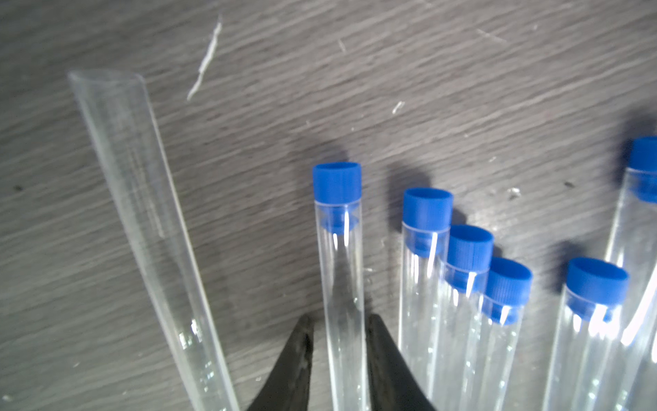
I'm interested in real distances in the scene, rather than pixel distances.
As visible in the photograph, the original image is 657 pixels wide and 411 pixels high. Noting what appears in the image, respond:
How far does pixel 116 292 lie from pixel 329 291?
81mm

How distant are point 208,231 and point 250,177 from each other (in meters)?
0.025

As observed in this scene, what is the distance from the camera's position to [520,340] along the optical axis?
0.341 feet

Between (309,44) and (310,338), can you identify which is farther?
(310,338)

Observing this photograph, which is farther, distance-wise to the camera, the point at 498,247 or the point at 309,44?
the point at 498,247

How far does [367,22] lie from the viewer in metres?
0.068

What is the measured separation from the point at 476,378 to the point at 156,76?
16.5cm

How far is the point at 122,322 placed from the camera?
0.307ft

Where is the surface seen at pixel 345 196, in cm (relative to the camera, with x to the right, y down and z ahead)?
(0.6, -0.3, 7.1)

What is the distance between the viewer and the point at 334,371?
100 mm

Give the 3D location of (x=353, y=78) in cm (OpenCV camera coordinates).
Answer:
(0.8, -3.8, 7.2)

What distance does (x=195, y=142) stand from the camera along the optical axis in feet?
0.249

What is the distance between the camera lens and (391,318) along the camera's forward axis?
0.321ft

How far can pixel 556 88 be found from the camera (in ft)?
0.245

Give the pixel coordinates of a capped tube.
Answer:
[341, 271]

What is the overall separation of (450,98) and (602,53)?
2.01 inches

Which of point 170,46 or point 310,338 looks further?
point 310,338

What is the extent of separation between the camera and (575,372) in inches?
4.16
